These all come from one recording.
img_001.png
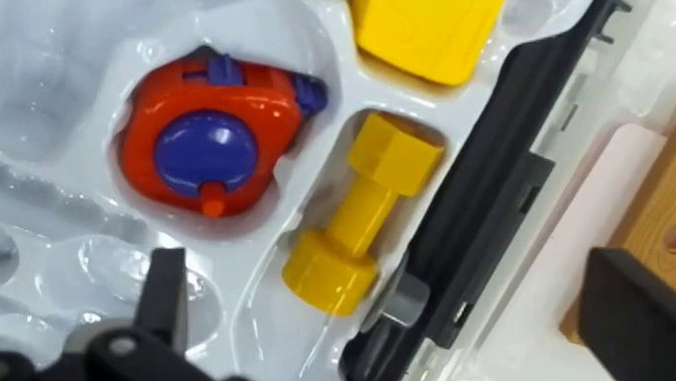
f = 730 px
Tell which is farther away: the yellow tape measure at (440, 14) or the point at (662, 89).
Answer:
point at (662, 89)
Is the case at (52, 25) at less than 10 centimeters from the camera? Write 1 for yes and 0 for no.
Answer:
0
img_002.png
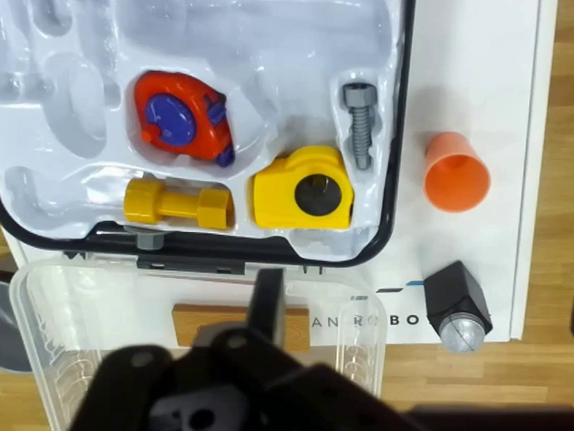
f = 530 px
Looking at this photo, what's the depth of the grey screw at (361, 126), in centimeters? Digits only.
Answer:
31.4
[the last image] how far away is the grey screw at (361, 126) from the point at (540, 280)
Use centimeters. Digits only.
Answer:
31.9
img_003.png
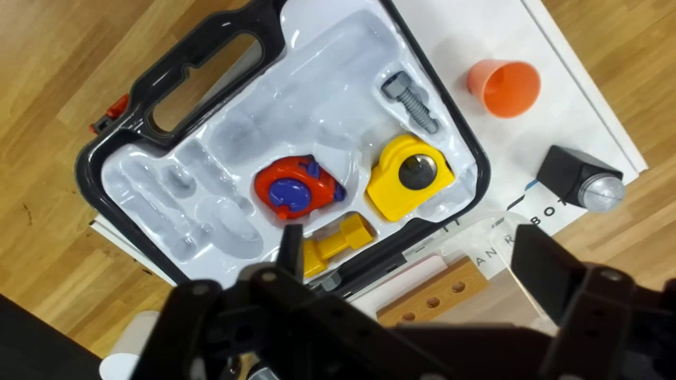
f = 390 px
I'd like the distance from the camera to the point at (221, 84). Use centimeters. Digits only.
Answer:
29.6
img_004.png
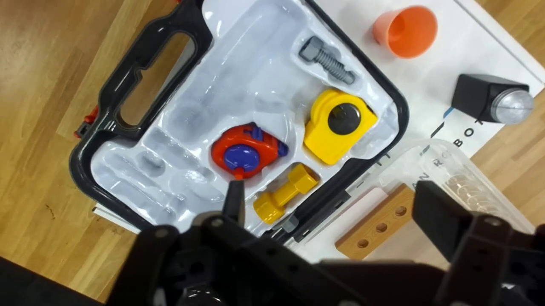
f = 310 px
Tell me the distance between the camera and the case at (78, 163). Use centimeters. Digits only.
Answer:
30.6
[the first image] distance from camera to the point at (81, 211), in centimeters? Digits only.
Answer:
24.7
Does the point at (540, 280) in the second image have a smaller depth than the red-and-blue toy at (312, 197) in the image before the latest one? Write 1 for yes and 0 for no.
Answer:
0
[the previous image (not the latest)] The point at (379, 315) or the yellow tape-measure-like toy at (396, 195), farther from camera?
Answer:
point at (379, 315)
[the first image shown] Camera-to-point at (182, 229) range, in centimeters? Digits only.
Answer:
24.1
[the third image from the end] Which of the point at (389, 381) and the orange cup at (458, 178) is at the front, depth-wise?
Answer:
orange cup at (458, 178)
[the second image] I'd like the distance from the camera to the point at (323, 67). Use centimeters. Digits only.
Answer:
33.3
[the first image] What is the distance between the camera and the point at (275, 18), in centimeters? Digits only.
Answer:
23.2
